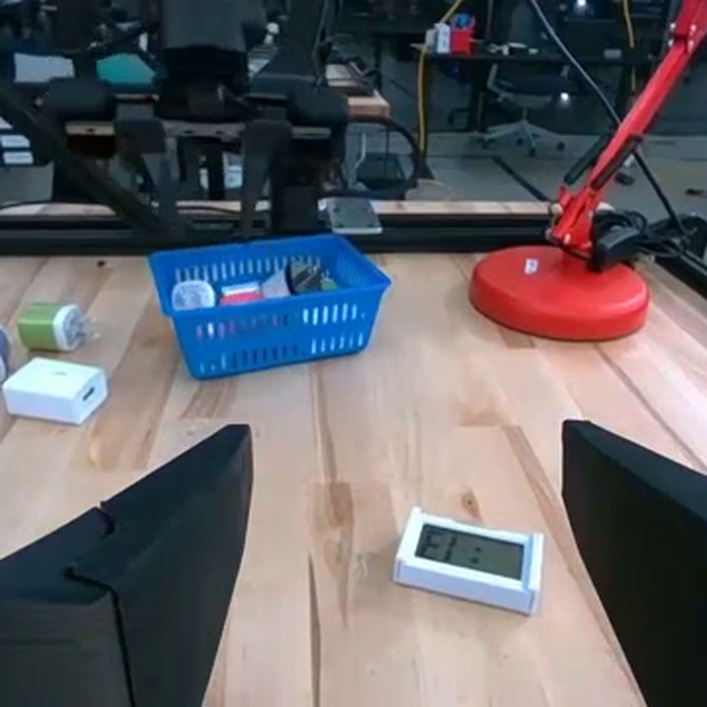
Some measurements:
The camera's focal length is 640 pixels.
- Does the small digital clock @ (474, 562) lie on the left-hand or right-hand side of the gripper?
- Right.
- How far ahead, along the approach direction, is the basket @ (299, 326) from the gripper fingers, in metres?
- 0.311 m.
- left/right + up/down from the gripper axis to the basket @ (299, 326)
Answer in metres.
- 0.051 m to the left and 0.082 m down.
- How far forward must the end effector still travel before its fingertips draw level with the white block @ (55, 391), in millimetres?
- 247 mm.
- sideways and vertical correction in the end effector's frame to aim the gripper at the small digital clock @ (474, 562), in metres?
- 0.040 m to the right and 0.131 m down.
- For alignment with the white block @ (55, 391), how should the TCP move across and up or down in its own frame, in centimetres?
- 18.9 cm to the left and 10.1 cm down.
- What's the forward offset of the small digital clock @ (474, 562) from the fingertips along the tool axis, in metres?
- 0.134 m.
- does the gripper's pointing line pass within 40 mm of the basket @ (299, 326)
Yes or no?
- No.
